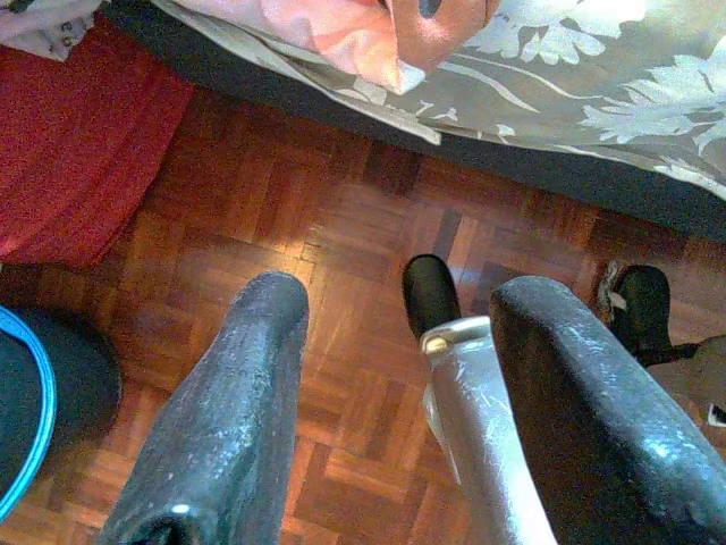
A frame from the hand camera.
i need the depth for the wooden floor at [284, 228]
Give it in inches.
26.6in from the camera.
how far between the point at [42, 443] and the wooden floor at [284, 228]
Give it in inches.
Somewhere around 15.0in.
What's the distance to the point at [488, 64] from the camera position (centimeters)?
It's 30.1cm away.
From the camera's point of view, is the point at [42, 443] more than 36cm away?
Yes.
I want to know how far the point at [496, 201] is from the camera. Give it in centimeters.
It's 65.2cm away.
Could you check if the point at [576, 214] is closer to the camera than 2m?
Yes.
